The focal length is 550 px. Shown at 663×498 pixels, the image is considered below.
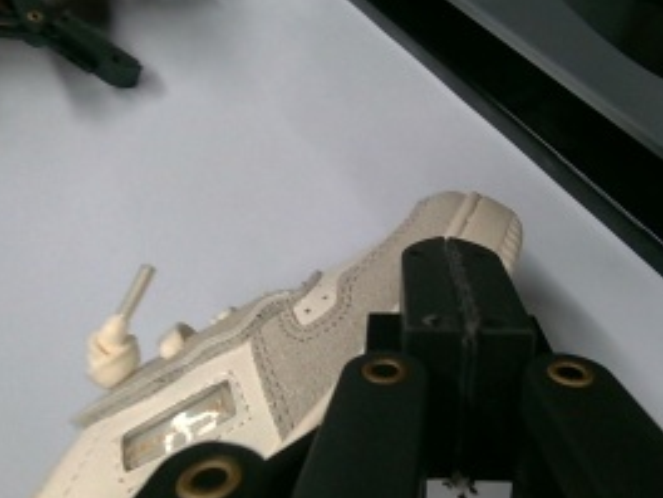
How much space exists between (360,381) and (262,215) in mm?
168

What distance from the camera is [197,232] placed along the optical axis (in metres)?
0.236

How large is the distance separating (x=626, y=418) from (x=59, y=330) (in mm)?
220

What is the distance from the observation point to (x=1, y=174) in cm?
28.5

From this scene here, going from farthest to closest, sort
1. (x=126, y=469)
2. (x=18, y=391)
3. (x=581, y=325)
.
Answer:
(x=18, y=391), (x=581, y=325), (x=126, y=469)

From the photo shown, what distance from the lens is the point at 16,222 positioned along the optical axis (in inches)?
10.45

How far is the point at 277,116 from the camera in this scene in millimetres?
259

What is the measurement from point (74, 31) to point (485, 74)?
0.633 ft

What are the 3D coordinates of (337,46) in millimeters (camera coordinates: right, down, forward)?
(4, -102, 274)

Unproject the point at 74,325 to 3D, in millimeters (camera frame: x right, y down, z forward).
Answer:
(-101, 30, 227)

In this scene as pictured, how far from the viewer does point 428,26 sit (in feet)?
0.815

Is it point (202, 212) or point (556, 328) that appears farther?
point (202, 212)

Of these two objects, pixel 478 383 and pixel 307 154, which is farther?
pixel 307 154

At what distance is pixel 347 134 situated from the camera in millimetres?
243

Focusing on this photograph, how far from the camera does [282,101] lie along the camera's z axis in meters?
0.263

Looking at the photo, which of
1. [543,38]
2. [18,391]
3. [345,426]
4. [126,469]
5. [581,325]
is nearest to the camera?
[345,426]

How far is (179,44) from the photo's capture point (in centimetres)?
30.8

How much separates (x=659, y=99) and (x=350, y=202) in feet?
0.439

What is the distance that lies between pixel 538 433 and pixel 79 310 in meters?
0.209

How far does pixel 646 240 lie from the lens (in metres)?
0.173

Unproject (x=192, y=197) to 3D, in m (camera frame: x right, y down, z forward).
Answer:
(-0.060, -0.023, 0.247)

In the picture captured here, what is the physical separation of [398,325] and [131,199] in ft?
0.644

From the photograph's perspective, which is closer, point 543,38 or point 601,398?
point 601,398
